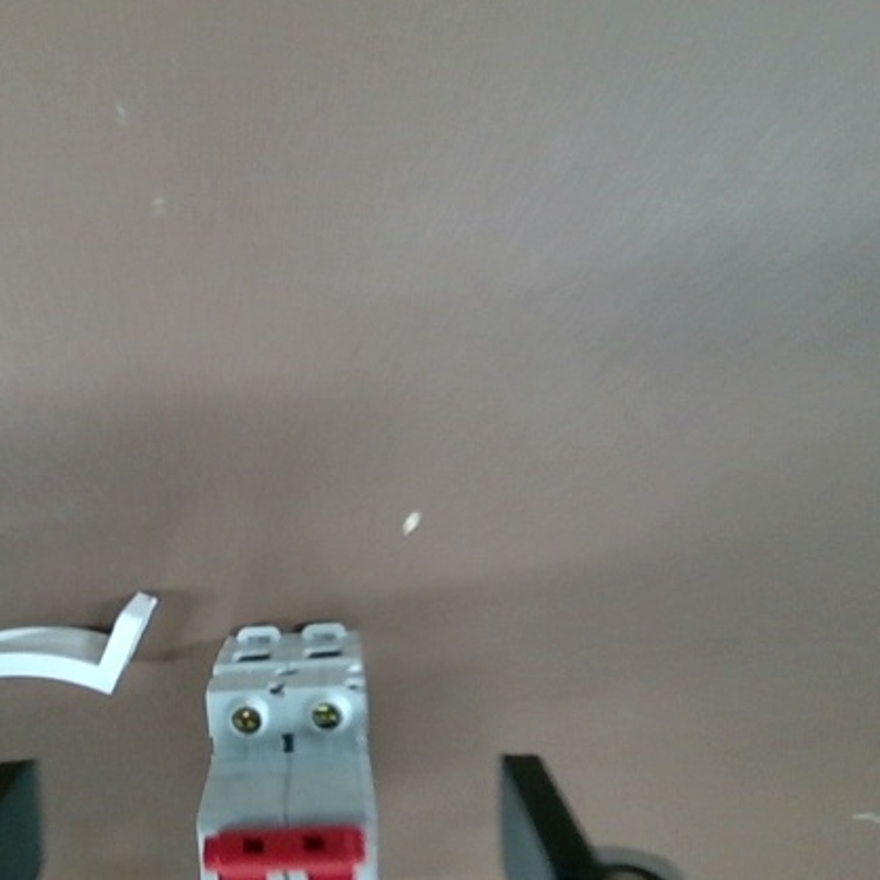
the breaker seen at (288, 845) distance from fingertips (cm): 1.5
